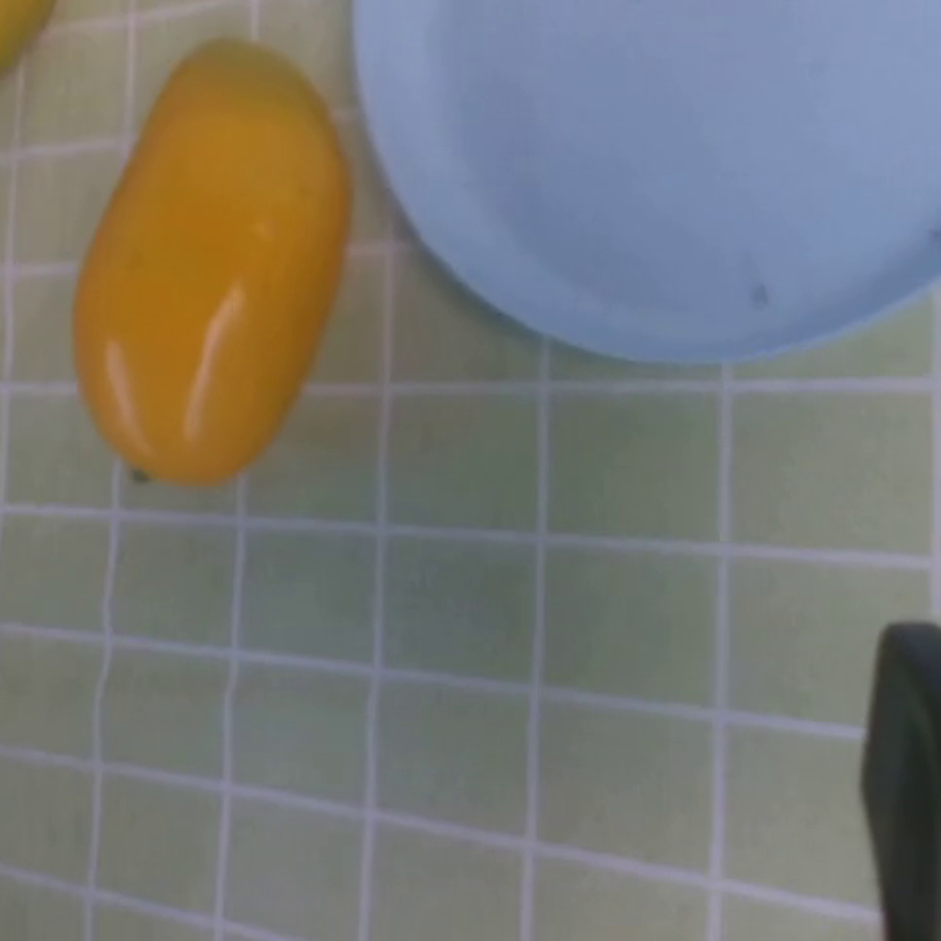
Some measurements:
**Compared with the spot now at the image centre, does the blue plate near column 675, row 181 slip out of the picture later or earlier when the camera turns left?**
Earlier.

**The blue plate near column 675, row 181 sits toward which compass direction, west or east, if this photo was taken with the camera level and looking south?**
West.

